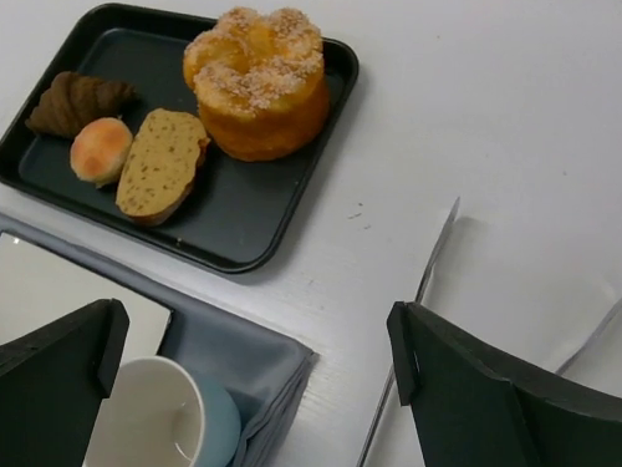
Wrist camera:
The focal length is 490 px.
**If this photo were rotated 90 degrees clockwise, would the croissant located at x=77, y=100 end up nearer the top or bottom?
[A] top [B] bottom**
[A] top

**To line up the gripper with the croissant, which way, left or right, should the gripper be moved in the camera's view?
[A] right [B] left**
[B] left

